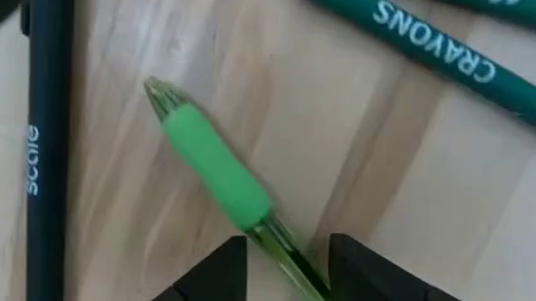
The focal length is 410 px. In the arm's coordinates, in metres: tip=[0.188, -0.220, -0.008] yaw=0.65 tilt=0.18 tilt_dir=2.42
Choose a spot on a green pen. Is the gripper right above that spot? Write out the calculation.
Green pen: at (218, 173)
Going straight down, the gripper lands at: (290, 255)
Offset right in the image ≈ -0.018 m
Offset up in the image ≈ 0.023 m
Image right, in the arm's axes = (cos(yaw), sin(yaw)) = (cos(0.65), sin(0.65)) = (0.796, 0.605)
Image up, in the arm's axes = (-sin(yaw), cos(yaw)) = (-0.605, 0.796)
Move = offset right × image right + offset up × image up = -0.018 × (0.796, 0.605) + 0.023 × (-0.605, 0.796) = (-0.028, 0.007) m
New position = tip + move = (0.188, -0.220) + (-0.028, 0.007) = (0.160, -0.213) m
Distance to move = √((-0.028)² + 0.007²) = 0.029 m
Lined up (within 0.02 m)? 0.029 ≥ 0.02, so no
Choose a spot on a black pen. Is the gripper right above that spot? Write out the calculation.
Black pen: at (49, 168)
Going straight down, the gripper lands at: (290, 255)
Offset right in the image ≈ -0.065 m
Offset up in the image ≈ 0.023 m
Image right, in the arm's axes = (cos(yaw), sin(yaw)) = (cos(0.65), sin(0.65)) = (0.796, 0.605)
Image up, in the arm's axes = (-sin(yaw), cos(yaw)) = (-0.605, 0.796)
Move = offset right × image right + offset up × image up = -0.065 × (0.796, 0.605) + 0.023 × (-0.605, 0.796) = (-0.066, -0.021) m
New position = tip + move = (0.188, -0.220) + (-0.066, -0.021) = (0.122, -0.241) m
Distance to move = √((-0.066)² + (-0.021)²) = 0.069 m
Lined up (within 0.02 m)? 0.069 ≥ 0.02, so no
